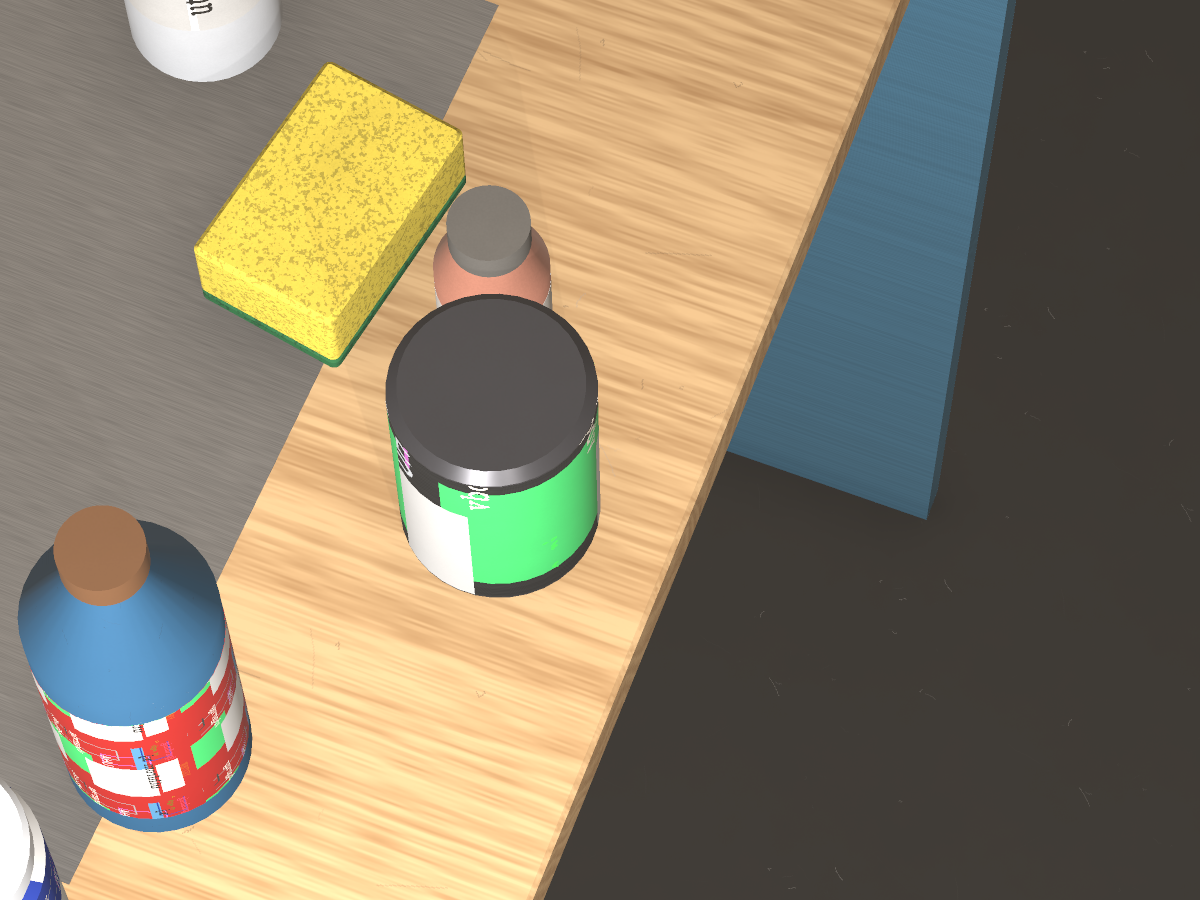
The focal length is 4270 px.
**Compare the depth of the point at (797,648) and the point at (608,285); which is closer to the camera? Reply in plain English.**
The point at (608,285) is closest.

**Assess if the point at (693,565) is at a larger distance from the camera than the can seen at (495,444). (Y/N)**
Y

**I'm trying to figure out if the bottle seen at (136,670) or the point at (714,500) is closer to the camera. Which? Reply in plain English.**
I'd say the bottle seen at (136,670).

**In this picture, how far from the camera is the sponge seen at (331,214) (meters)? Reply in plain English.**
That's 1.6 m.

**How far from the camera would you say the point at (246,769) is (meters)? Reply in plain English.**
1.5 m from the camera.

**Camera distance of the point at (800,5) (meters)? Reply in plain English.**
It's roughly 1.7 m from the lens.

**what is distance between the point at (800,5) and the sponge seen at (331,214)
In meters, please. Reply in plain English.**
I'd say 0.2 m.

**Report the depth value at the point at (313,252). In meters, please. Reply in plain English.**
I'd estimate 1.6 m.

